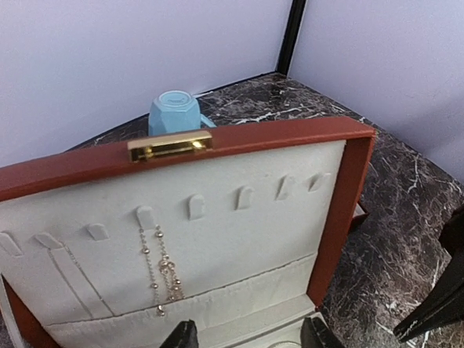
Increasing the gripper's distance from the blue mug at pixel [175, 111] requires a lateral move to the right.
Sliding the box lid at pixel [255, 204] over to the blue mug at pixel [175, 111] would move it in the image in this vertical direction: up.
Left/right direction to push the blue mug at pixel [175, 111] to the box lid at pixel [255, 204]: right.
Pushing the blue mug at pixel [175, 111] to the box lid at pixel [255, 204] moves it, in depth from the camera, closer
